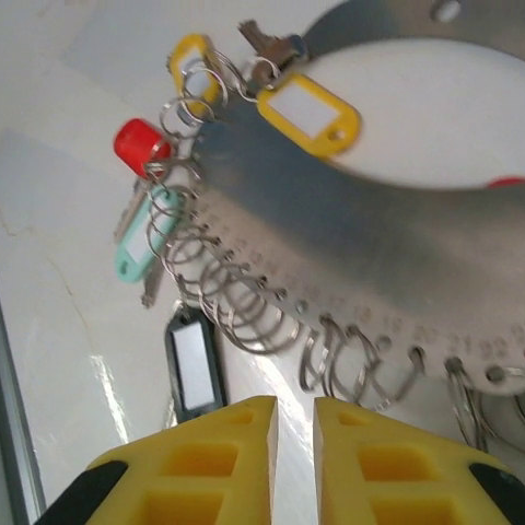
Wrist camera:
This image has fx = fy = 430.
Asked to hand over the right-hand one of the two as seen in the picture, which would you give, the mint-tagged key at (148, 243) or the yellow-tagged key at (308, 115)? the yellow-tagged key
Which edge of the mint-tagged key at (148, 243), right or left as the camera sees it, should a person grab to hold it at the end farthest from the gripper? left
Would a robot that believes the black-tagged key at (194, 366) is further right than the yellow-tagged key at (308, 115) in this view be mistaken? yes
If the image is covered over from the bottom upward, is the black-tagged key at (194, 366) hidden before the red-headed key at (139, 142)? yes
